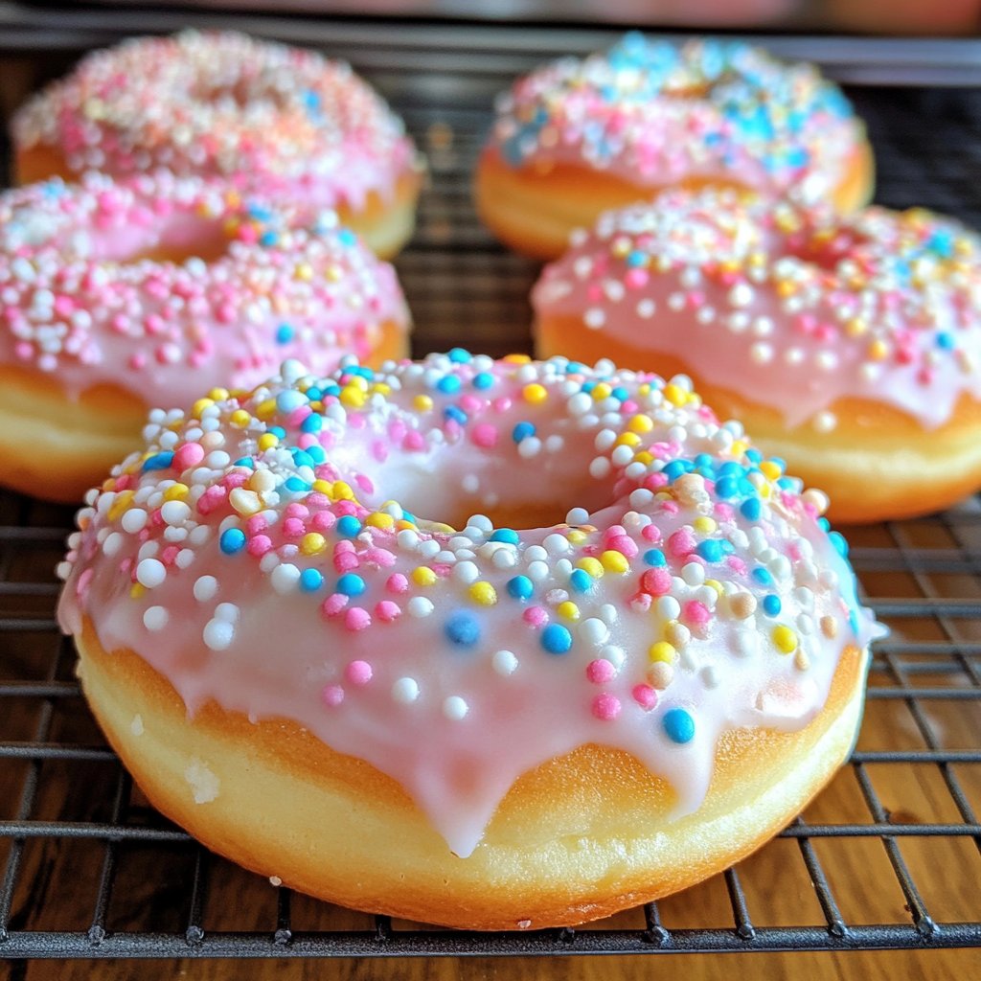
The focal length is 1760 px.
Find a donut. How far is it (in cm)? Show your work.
Location: (470, 638)
Endpoints: (64, 603), (864, 673)
Apparent size = √((864 − 64)² + (673 − 603)²) = 803 px
Physical size ≈ 8.8 cm
Distance = focal length × physical size ÷ apparent size = 1760 × 8.8 ÷ 803 = 19.3 cm
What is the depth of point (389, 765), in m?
0.183
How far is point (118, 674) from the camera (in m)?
0.197
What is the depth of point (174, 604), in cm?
19.4
